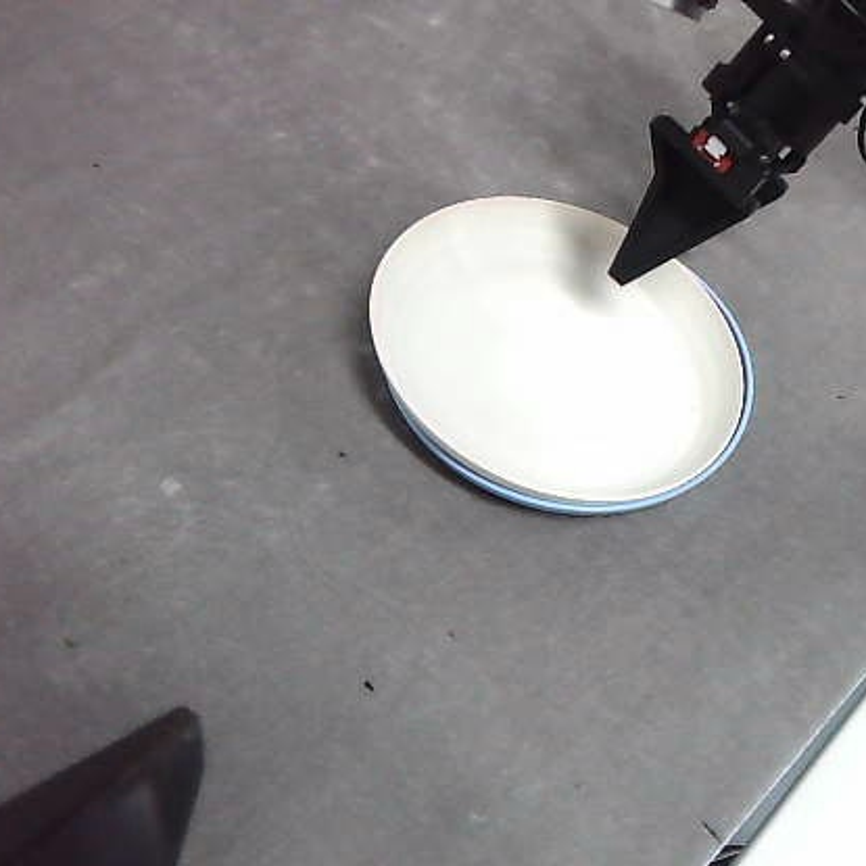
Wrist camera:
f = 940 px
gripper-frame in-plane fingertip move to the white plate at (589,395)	Right 0.7 in and down 2.1 in.
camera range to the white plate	19.9 in.
